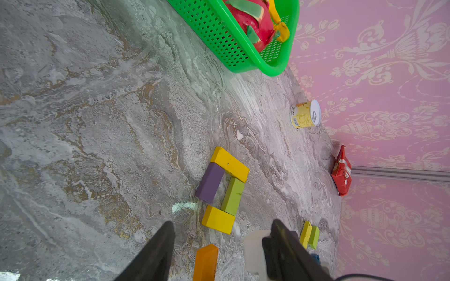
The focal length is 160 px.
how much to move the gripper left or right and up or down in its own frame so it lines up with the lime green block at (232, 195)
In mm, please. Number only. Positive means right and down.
19, 137
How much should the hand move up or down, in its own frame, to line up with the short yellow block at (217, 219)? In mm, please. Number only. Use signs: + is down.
152
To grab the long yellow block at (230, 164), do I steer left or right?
right
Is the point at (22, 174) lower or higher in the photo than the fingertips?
higher
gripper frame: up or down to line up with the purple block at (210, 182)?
down
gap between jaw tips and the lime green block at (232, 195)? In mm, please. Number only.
210
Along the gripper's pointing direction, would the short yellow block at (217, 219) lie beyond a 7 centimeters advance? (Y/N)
Y
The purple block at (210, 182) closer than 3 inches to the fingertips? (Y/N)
N
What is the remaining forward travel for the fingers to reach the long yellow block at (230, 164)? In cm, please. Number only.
18
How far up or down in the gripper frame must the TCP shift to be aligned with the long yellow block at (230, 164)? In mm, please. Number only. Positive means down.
88
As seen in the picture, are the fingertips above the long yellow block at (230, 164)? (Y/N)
N
